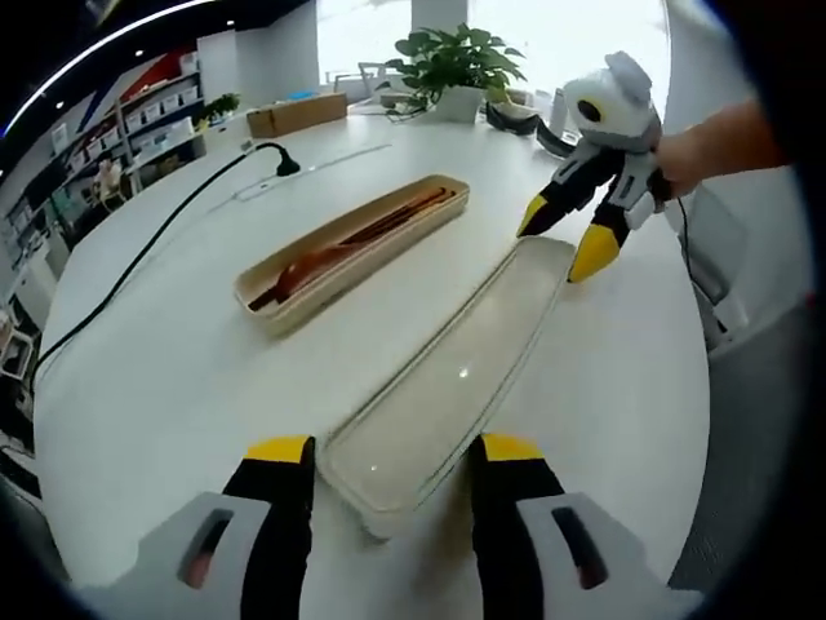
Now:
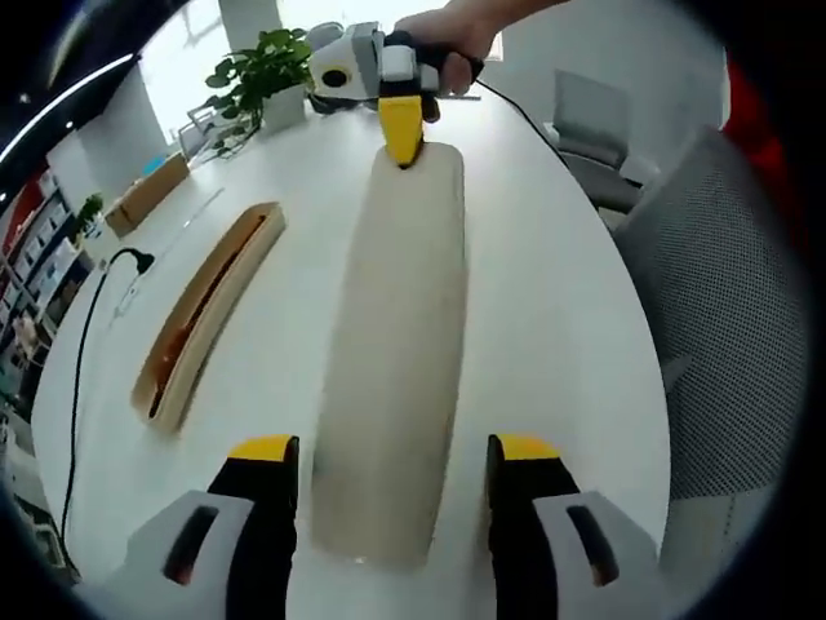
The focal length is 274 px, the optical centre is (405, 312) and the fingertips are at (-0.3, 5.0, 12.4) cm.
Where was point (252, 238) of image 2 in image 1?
[434, 204]
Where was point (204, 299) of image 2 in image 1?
[362, 233]
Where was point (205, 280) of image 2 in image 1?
[368, 217]
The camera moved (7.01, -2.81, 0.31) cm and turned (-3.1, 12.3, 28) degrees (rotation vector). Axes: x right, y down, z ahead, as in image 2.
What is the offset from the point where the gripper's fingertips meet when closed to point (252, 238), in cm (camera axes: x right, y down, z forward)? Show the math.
Match in image 1: (434, 204)
Lens distortion: too large to triangulate
Depth ≈ 21.6 cm
Right of the camera ≈ -14.0 cm
Down from the camera ≈ -6.8 cm
From the fingertips = (right, down, depth) - fingertips = (-14.0, -6.8, 21.6) - (-0.3, 5.0, 12.4) = (-13.7, -11.8, 9.2) cm
Would closing now pinch that exact spot? no
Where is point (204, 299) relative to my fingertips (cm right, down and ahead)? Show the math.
Match in image 1: (362, 233)
Lens distortion: too large to triangulate
Depth ≈ 19.5 cm
Right of the camera ≈ -17.8 cm
Down from the camera ≈ -1.2 cm
From the fingertips = (right, down, depth) - fingertips = (-17.8, -1.2, 19.5) - (-0.3, 5.0, 12.4) = (-17.5, -6.2, 7.1) cm
Would closing now pinch that exact spot? no
